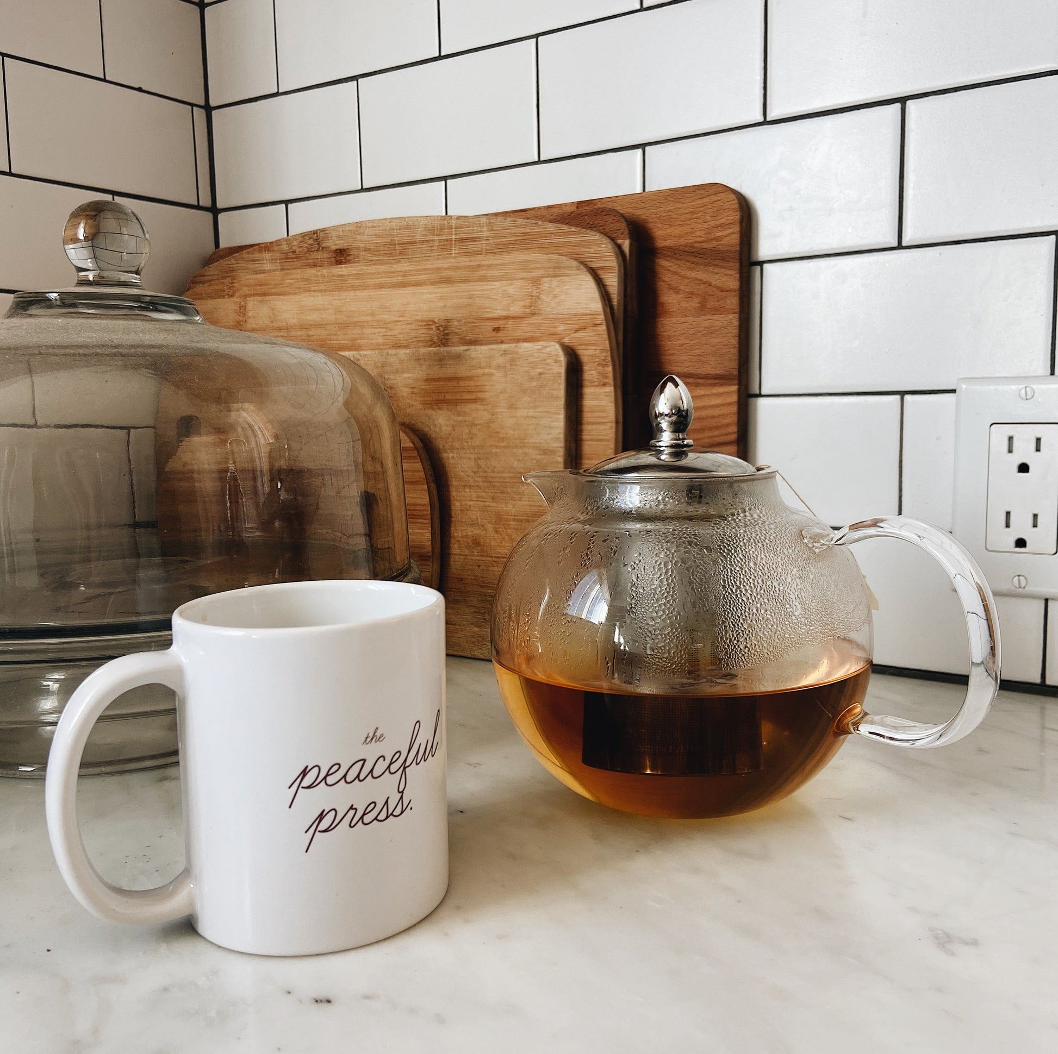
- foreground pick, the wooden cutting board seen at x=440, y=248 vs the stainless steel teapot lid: The stainless steel teapot lid
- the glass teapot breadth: 0.173 m
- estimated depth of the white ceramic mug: 0.436 m
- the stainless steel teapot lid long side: 0.064 m
